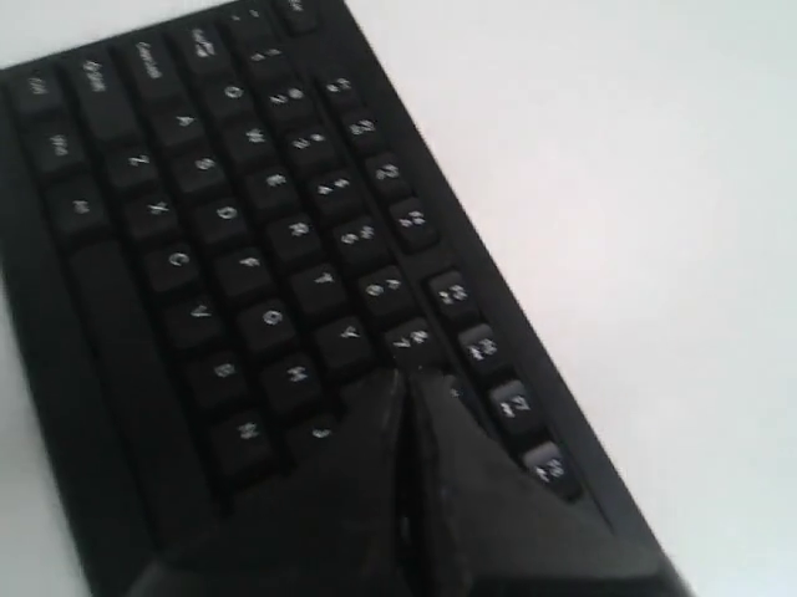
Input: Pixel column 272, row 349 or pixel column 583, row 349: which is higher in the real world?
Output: pixel column 272, row 349
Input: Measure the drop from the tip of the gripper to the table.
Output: 83 millimeters
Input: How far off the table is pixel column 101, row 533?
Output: 15 millimeters
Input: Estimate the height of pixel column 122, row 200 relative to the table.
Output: 19 millimeters
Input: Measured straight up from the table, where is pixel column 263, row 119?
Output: 18 millimeters
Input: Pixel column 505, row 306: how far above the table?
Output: 19 millimeters
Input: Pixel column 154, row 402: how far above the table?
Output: 19 millimeters
